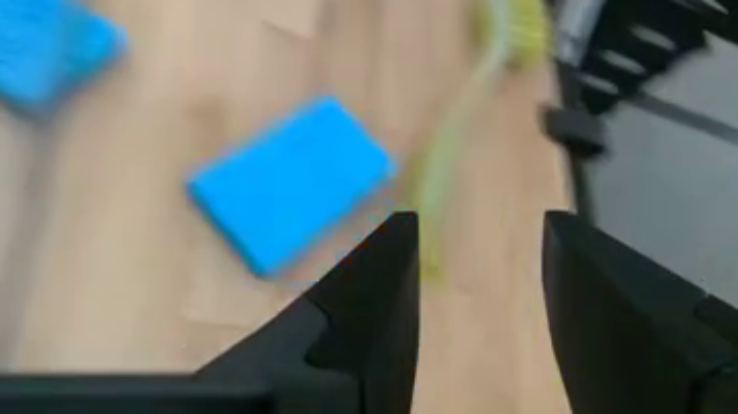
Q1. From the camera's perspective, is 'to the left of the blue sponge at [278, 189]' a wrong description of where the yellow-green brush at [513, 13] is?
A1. Yes

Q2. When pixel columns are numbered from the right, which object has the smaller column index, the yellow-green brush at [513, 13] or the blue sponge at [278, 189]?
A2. The yellow-green brush

